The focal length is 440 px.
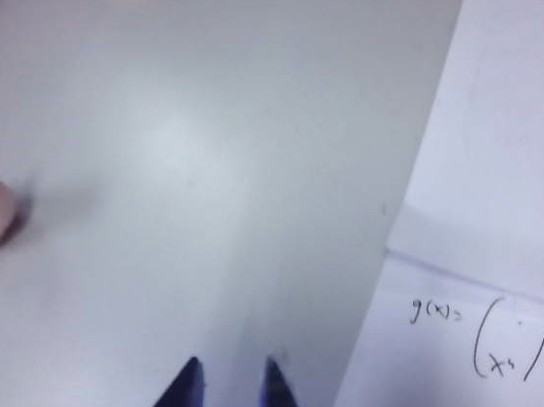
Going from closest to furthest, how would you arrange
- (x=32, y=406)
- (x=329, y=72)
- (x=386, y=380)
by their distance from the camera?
(x=386, y=380)
(x=32, y=406)
(x=329, y=72)

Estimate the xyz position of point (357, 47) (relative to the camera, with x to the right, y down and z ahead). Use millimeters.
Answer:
(38, -68, 192)

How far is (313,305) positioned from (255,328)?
0.069 feet

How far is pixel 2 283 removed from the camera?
0.647 ft

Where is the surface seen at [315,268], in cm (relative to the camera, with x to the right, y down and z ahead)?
(1.5, 2.2, 15.2)

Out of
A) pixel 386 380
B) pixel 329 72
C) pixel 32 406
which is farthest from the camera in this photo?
pixel 329 72

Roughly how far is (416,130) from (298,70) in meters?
0.06

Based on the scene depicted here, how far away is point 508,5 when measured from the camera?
0.578ft

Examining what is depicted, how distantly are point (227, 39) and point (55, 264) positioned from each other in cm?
13.4

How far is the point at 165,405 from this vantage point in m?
0.08

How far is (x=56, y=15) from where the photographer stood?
29.3cm

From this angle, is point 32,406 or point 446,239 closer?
point 446,239

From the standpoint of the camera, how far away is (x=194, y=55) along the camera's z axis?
227 millimetres

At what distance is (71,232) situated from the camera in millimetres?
198

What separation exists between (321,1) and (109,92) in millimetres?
119

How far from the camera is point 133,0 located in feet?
0.89

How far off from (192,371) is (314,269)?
0.230 ft

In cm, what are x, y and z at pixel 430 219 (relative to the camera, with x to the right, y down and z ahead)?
(5.2, 0.5, 14.7)

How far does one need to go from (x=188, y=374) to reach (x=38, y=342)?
0.381ft

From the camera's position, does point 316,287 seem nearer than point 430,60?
Yes

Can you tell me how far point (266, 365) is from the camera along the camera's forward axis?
5.63 inches

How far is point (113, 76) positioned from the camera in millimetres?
241

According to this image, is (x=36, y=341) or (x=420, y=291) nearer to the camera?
(x=420, y=291)
